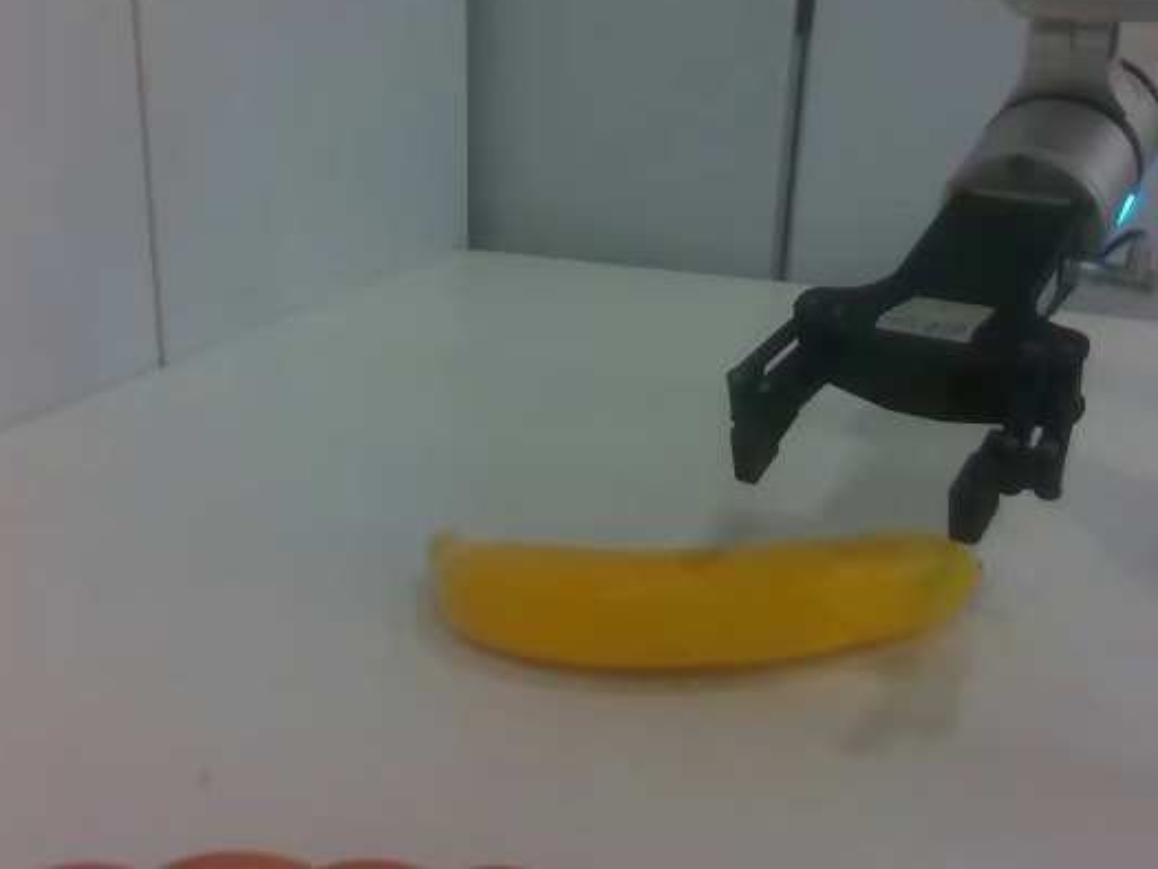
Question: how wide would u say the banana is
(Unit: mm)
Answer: ~41 mm.

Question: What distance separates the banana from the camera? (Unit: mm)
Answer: ~436 mm.

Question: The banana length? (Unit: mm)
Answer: ~180 mm.

